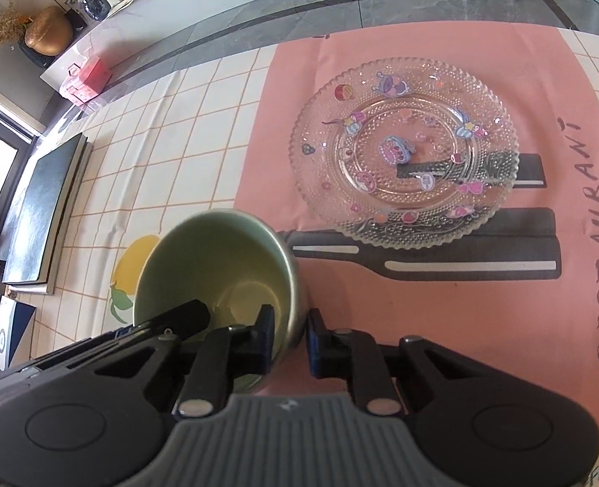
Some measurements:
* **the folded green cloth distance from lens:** folded green cloth not found
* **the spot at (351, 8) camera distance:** 89.5 cm
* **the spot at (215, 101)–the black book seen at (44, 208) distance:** 26.3 cm
